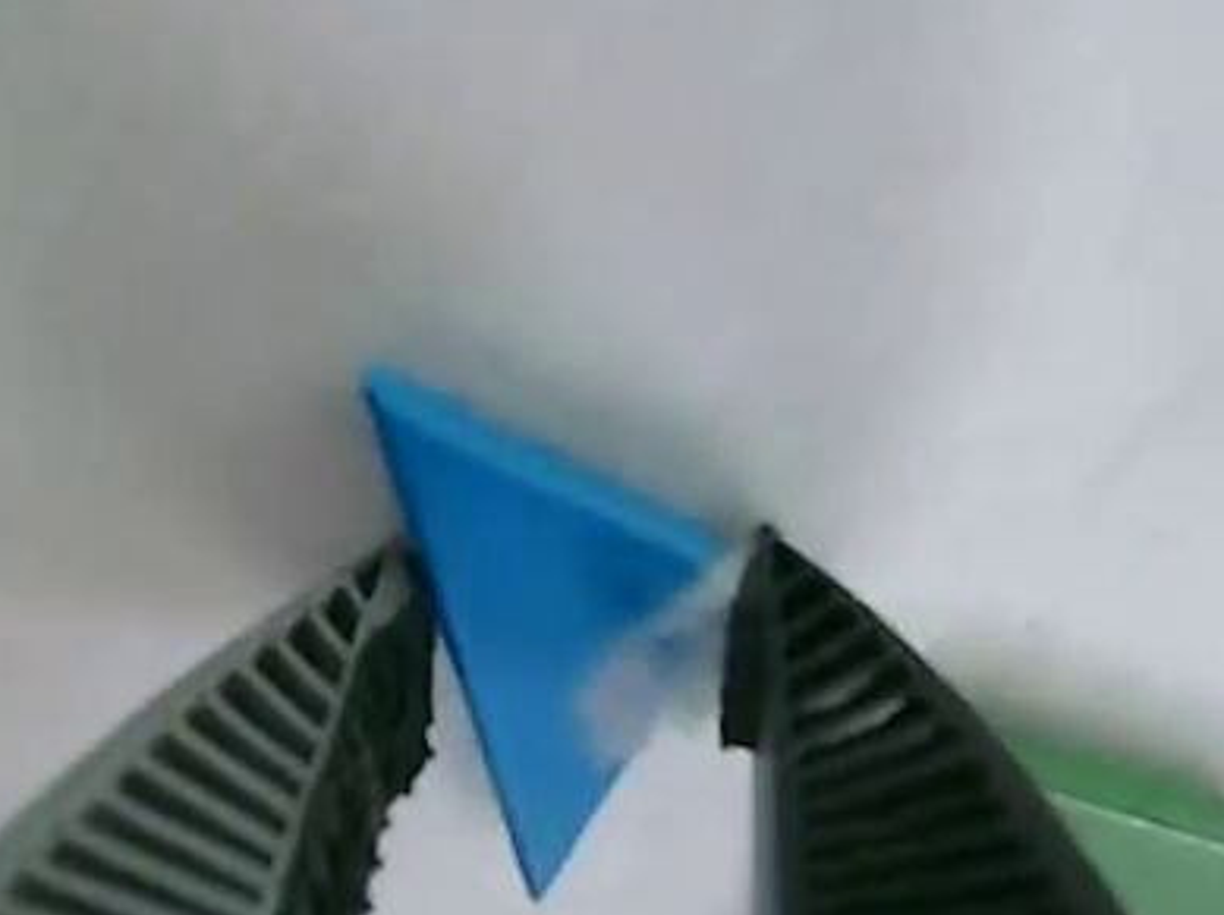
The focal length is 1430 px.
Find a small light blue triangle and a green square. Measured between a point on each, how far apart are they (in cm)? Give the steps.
Small light blue triangle: at (523, 573), depth ≈ 12.2 cm
Green square: at (1153, 872), depth ≈ 12.9 cm
Gap across the image ≈ 6.3 cm
Depth gap = 12.9 − 12.2 = 0.7 cm
Total distance = √(gap across the image² + depth gap²) = √(6.3² + 0.7²) = 6.3 cm
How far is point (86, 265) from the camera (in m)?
0.114
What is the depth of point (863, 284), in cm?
11.7
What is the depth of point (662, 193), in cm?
11.4
